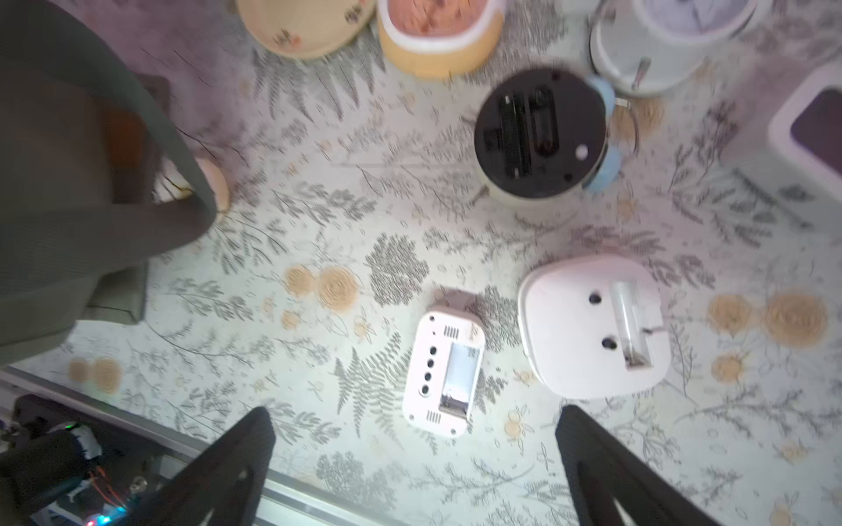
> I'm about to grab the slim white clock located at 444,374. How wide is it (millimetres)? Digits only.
57
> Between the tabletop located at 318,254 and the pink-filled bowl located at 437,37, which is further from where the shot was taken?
tabletop
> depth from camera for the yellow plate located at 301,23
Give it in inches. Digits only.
11.2
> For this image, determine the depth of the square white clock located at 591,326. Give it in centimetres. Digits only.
20.7
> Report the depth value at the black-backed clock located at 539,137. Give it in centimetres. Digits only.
20.1
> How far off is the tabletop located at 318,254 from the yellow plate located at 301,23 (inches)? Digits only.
8.3
